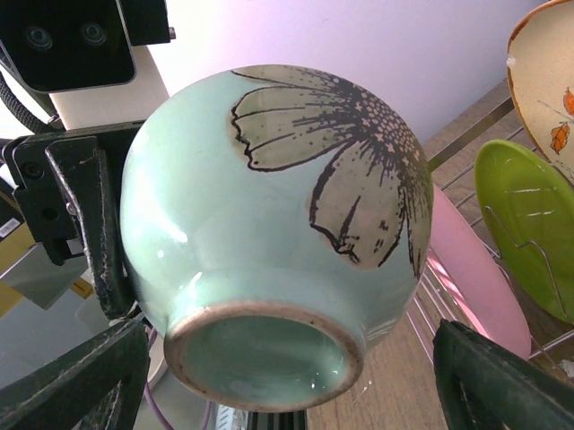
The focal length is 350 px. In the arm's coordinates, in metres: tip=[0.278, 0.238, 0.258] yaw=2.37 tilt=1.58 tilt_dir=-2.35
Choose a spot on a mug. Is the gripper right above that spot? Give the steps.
Mug: at (275, 208)
Going straight down, the gripper lands at: (291, 341)
Offset right in the image ≈ 0.021 m, ignoring height (the point only appears left of the landing spot because of the viewpoint)
Offset up in the image ≈ 0.006 m
Image right, in the arm's axes = (cos(yaw), sin(yaw)) = (cos(2.37), sin(2.37)) = (-0.717, 0.697)
Image up, in the arm's axes = (-sin(yaw), cos(yaw)) = (-0.697, -0.717)
Move = offset right · image right + offset up · image up = 0.021 · (-0.717, 0.697) + 0.006 · (-0.697, -0.717) = (-0.019, 0.010) m
New position = tip + move = (0.278, 0.238) + (-0.019, 0.010) = (0.259, 0.248) m
Length of the move = √((-0.019)² + 0.010²) = 0.021 m
Lined up (within 0.02 m)? 0.021 ≥ 0.02, so no
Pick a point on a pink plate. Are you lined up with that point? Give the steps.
Pink plate: at (459, 257)
Going straight down, the gripper lands at: (291, 341)
Offset right in the image ≈ 0.052 m
Offset up in the image ≈ 0.097 m
Image right, in the arm's axes = (cos(yaw), sin(yaw)) = (cos(2.37), sin(2.37)) = (-0.717, 0.697)
Image up, in the arm's axes = (-sin(yaw), cos(yaw)) = (-0.697, -0.717)
Move = offset right · image right + offset up · image up = 0.052 · (-0.717, 0.697) + 0.097 · (-0.697, -0.717) = (-0.105, -0.033) m
New position = tip + move = (0.278, 0.238) + (-0.105, -0.033) = (0.173, 0.205) m
Length of the move = √((-0.105)² + (-0.033)²) = 0.110 m
Lined up (within 0.02 m)? 0.110 ≥ 0.02, so no
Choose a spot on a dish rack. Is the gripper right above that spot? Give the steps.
Dish rack: at (431, 305)
Going straight down, the gripper lands at: (291, 341)
Offset right in the image ≈ 0.004 m
Offset up in the image ≈ 0.245 m
Image right, in the arm's axes = (cos(yaw), sin(yaw)) = (cos(2.37), sin(2.37)) = (-0.717, 0.697)
Image up, in the arm's axes = (-sin(yaw), cos(yaw)) = (-0.697, -0.717)
Move = offset right · image right + offset up · image up = 0.004 · (-0.717, 0.697) + 0.245 · (-0.697, -0.717) = (-0.174, -0.173) m
New position = tip + move = (0.278, 0.238) + (-0.174, -0.173) = (0.104, 0.065) m
Length of the move = √((-0.174)² + (-0.173)²) = 0.245 m
Lined up (within 0.02 m)? 0.245 ≥ 0.02, so no
